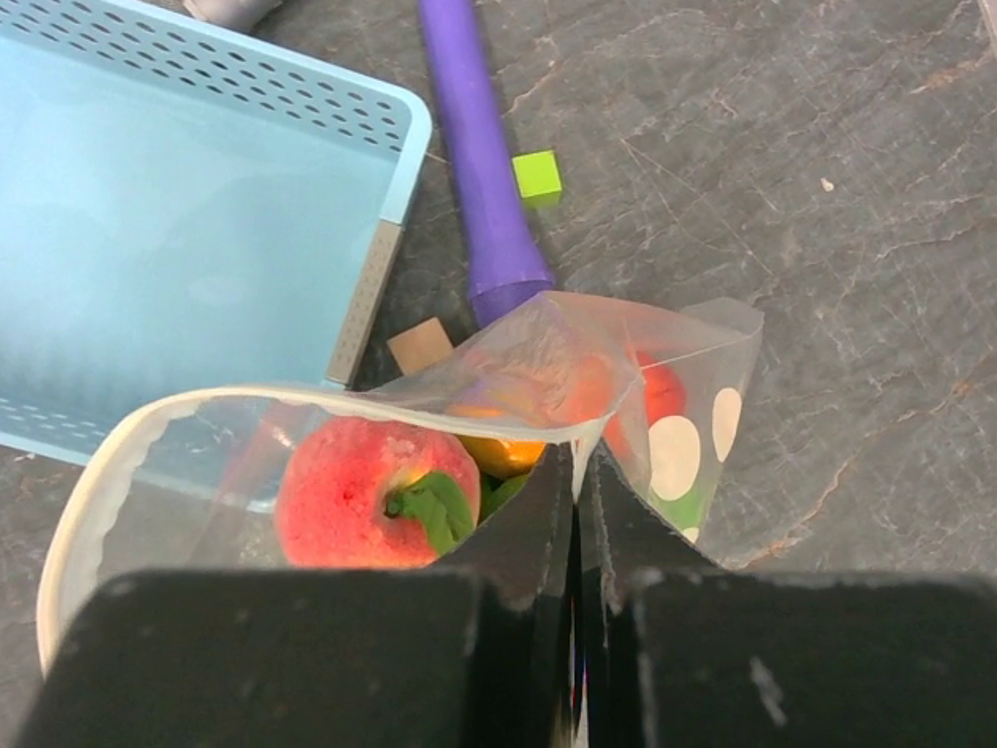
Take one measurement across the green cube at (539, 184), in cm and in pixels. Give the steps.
Physical size ≈ 3.1 cm
Edge pixels: (533, 152), (544, 207)
Size in pixels = √((544 - 533)² + (207 - 152)²) = 56 px
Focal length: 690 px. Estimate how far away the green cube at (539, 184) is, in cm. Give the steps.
Distance = focal length × physical size / size in pixels = 690 × 3.1 / 56 = 38.2 cm
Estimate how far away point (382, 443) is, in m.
0.221
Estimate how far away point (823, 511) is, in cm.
42.1
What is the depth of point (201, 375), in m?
0.382
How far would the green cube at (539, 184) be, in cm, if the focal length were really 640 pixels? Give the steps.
Distance = focal length × physical size / size in pixels = 640 × 3.1 / 56 = 35.4 cm
